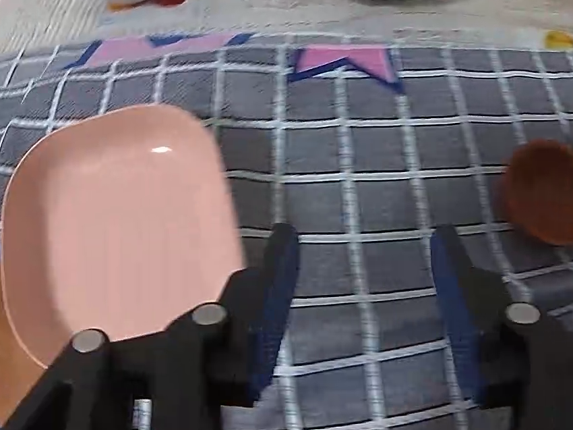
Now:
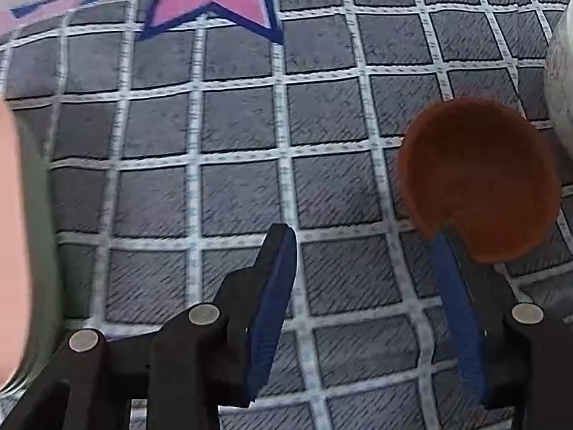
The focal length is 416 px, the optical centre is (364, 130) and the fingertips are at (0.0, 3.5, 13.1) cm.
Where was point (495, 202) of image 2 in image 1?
[561, 210]
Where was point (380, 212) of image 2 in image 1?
[483, 217]
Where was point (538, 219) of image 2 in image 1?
out of view
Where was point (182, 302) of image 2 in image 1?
[348, 279]
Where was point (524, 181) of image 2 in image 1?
out of view
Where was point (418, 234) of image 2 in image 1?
[512, 233]
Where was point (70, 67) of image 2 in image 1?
[227, 97]
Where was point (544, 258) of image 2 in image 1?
out of view
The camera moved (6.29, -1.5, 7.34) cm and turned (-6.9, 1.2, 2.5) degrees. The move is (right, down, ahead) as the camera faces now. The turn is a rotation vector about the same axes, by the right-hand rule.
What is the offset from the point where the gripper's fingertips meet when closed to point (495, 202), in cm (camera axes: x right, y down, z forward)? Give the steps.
Same point in image 1: (561, 210)
Lens distortion: too large to triangulate
Depth ≈ 16.9 cm
Right of the camera ≈ 5.6 cm
Down from the camera ≈ 3.1 cm
From the fingertips = (right, down, depth) − fingertips = (5.6, 3.1, 16.9) − (0.0, 3.5, 13.1) = (5.6, -0.4, 3.8) cm
Between the fingers? no
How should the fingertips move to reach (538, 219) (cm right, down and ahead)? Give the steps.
Same point in image 1: out of view, so can't triangulate
Depth ≈ 15.7 cm
Right of the camera ≈ 7.1 cm
Down from the camera ≈ 3.6 cm
From the fingertips = (right, down, depth) − fingertips = (7.1, 3.6, 15.7) − (0.0, 3.5, 13.1) = (7.1, 0.1, 2.6) cm
Between the fingers? no
